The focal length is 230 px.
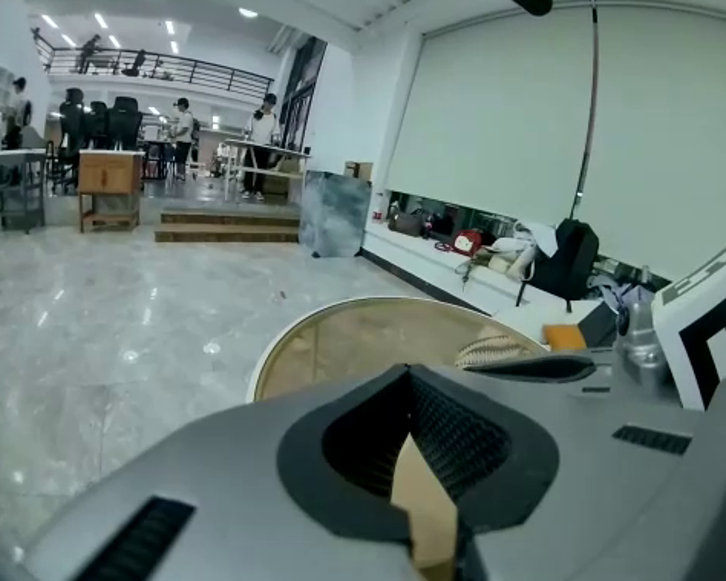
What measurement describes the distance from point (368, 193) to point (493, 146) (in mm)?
1258

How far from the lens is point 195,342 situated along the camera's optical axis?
913 millimetres

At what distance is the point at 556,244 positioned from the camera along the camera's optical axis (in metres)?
0.954

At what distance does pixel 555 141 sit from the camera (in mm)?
974

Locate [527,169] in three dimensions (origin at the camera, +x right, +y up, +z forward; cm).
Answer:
(110.3, 80.3, 117.5)

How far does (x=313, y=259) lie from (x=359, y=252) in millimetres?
556

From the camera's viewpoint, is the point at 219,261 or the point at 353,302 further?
the point at 219,261

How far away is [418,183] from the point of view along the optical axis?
1.925 meters

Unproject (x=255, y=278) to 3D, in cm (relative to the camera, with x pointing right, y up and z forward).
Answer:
(-74.1, 7.0, 155.8)

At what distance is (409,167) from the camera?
6.475 ft

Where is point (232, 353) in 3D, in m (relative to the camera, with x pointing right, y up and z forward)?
(-0.537, -0.265, 0.917)

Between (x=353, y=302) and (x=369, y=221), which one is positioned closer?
(x=353, y=302)

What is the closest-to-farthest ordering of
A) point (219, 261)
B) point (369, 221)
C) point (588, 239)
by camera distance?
1. point (588, 239)
2. point (219, 261)
3. point (369, 221)

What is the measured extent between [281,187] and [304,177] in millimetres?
844

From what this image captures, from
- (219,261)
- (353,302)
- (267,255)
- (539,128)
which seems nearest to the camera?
(353,302)

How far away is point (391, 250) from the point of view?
2.072 m

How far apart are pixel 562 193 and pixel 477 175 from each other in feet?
2.155

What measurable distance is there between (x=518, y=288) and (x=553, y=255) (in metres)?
0.291

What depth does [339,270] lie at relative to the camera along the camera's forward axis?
1.981 metres

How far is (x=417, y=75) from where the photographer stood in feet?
5.558

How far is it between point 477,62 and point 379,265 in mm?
2090

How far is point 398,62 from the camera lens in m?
1.654

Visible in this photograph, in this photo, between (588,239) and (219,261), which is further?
(219,261)
